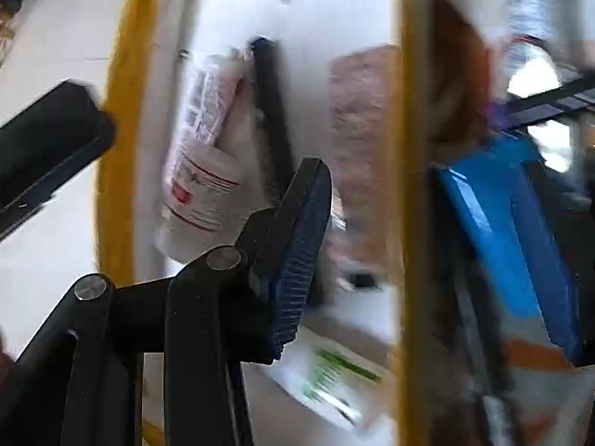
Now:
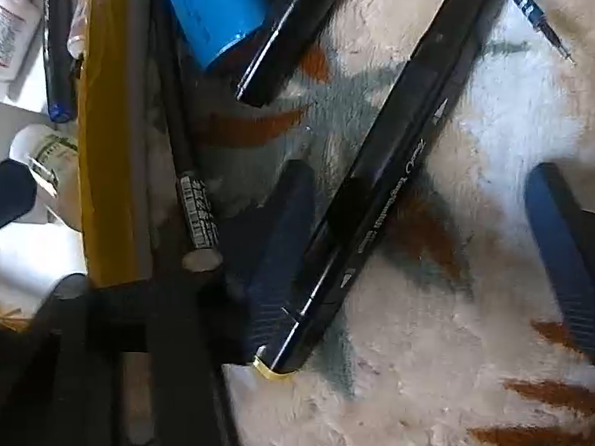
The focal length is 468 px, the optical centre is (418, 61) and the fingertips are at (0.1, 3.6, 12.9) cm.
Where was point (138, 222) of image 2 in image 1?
[425, 422]
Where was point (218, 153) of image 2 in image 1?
[515, 373]
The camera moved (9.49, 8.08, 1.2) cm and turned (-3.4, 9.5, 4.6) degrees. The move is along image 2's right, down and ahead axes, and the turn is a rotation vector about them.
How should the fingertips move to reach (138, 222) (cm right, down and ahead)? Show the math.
Same point in image 1: (425, 422)
Lens distortion: too large to triangulate
Depth ≈ 14.4 cm
Right of the camera ≈ -10.4 cm
Down from the camera ≈ 6.0 cm
From the fingertips = (right, down, depth) − fingertips = (-10.4, 6.0, 14.4) − (0.1, 3.6, 12.9) = (-10.5, 2.4, 1.5) cm
If I closed now, would that point be between the fingertips? no
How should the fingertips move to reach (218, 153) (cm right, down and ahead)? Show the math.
Same point in image 1: (515, 373)
Lens distortion: too large to triangulate
Depth ≈ 15.4 cm
Right of the camera ≈ -7.1 cm
Down from the camera ≈ 3.3 cm
From the fingertips = (right, down, depth) − fingertips = (-7.1, 3.3, 15.4) − (0.1, 3.6, 12.9) = (-7.2, -0.3, 2.5) cm
If I closed now, would that point be between the fingertips? no
